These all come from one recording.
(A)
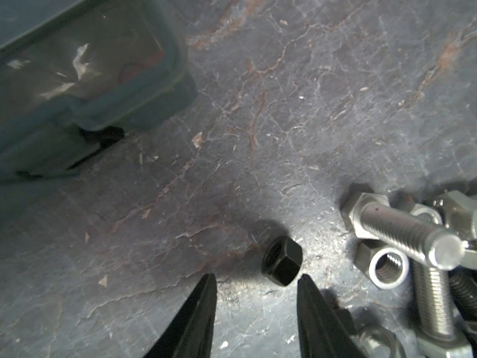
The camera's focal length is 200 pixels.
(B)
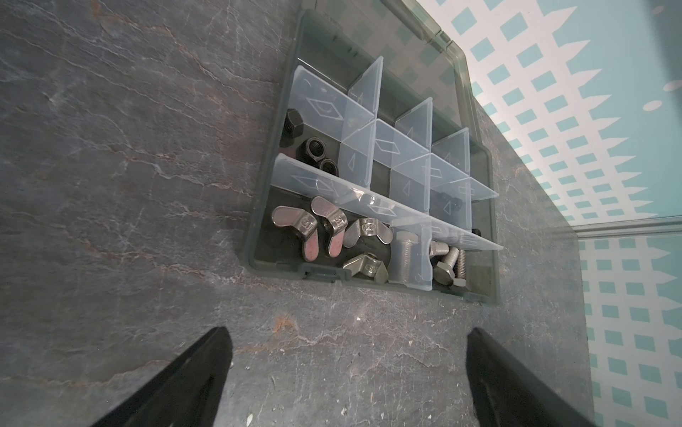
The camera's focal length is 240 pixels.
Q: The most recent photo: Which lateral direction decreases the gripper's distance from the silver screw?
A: right
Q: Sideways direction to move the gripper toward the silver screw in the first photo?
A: right
